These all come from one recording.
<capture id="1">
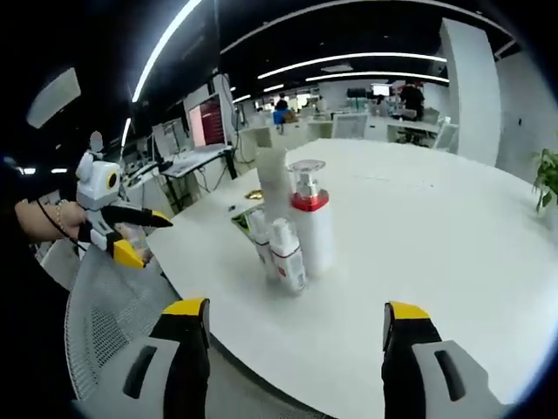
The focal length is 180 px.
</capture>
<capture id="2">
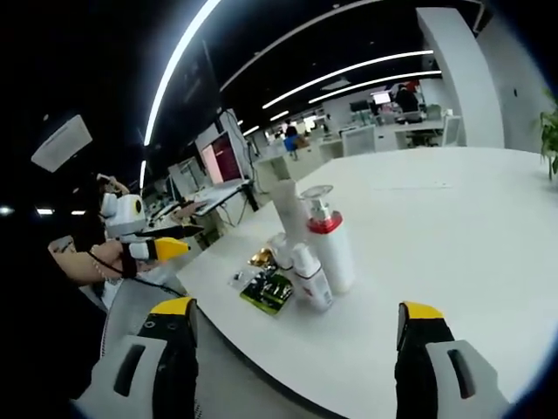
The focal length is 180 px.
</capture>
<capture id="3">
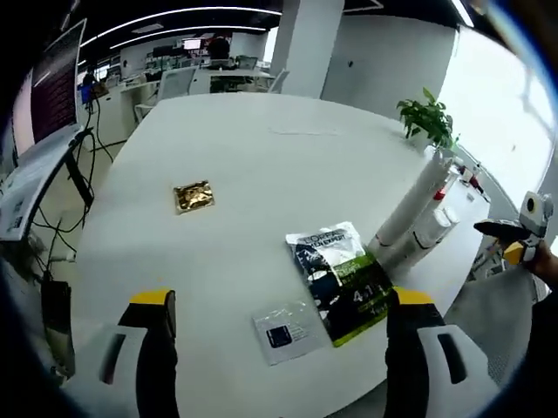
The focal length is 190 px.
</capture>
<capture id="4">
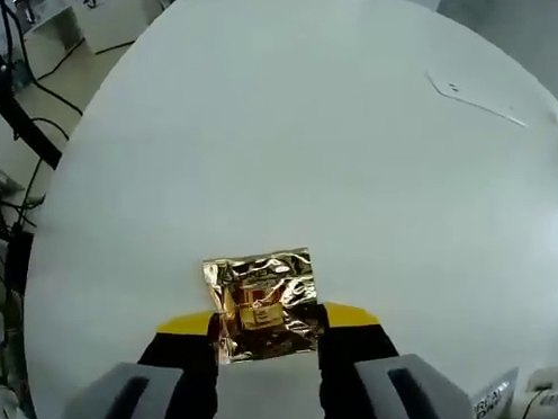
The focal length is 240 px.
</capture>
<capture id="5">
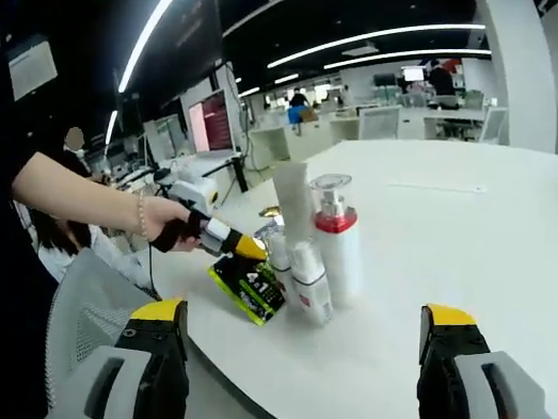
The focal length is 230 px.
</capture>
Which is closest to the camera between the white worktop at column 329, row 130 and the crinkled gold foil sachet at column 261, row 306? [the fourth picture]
the crinkled gold foil sachet
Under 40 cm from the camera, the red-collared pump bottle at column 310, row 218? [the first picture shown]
yep
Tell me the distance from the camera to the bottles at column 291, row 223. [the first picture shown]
roughly 20.4 cm
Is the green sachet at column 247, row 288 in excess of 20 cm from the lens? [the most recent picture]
yep
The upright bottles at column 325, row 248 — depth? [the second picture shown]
roughly 22.8 cm
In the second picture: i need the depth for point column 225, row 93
roughly 366.2 cm
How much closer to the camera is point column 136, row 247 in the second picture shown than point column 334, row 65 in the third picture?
277.7 cm
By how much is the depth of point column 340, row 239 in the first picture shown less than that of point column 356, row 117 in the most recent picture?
215.1 cm
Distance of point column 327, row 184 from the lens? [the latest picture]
roughly 21.5 cm
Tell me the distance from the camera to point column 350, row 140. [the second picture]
roughly 176.2 cm
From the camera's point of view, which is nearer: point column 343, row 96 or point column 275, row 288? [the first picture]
point column 275, row 288
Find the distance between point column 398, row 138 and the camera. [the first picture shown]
roughly 229.8 cm
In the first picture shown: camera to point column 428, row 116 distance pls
roughly 259.1 cm
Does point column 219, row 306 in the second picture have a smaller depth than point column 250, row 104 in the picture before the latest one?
nope
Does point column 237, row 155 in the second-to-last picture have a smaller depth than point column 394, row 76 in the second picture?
yep
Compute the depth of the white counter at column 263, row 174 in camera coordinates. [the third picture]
roughly 34.6 cm
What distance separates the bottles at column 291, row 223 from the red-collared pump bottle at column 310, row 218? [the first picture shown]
roughly 2.2 cm
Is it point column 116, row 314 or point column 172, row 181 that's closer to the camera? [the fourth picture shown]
point column 116, row 314
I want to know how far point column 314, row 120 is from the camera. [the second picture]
roughly 515.0 cm
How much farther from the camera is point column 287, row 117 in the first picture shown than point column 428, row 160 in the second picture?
236.6 cm
